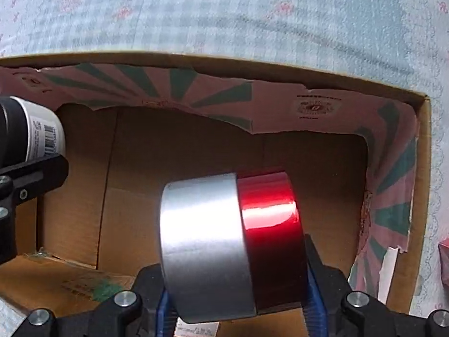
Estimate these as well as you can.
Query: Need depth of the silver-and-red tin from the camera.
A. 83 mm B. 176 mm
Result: A
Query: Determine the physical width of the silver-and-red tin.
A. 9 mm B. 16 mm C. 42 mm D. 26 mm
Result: C
